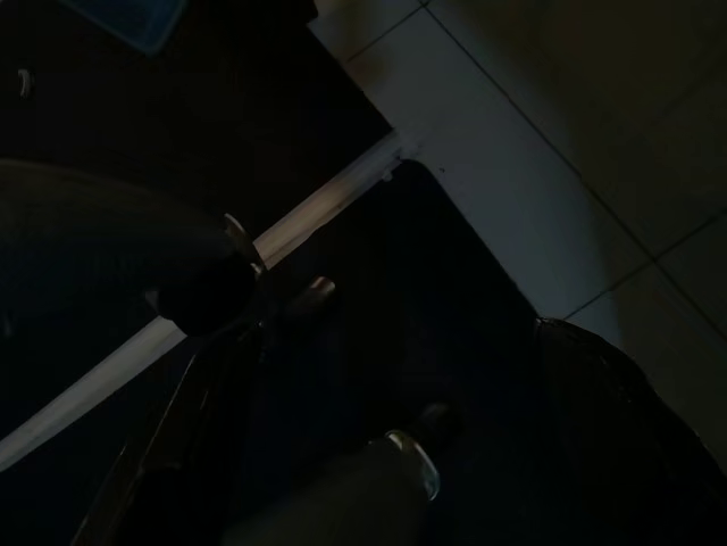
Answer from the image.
From where the picture was taken, the spot at <374, 179> is about 73 centimetres away.
The Euclidean distance from the spot at <315, 26> to the spot at <292, 266> measures 45 centimetres.
The spot at <712, 323> appears at a camera distance of 62 centimetres.
From the lens, the spot at <292, 266> is about 73 centimetres away.
Relative to the camera, the spot at <453, 170> sits at a depth of 73 centimetres.
The estimated depth of the spot at <465, 36> from the camera is 79 centimetres.
The photo places the spot at <315, 26> at a depth of 83 centimetres.
